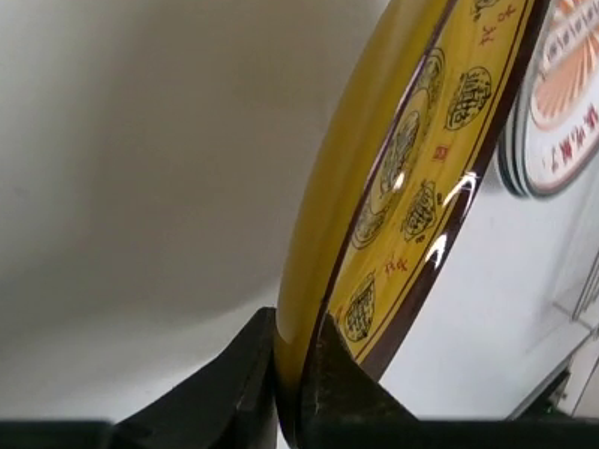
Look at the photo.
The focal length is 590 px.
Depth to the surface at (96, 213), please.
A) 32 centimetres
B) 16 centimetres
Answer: B) 16 centimetres
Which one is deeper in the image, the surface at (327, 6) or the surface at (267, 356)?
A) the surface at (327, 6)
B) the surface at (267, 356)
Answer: A) the surface at (327, 6)
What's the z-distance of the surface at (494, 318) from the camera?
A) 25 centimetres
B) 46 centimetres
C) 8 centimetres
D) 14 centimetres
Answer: B) 46 centimetres
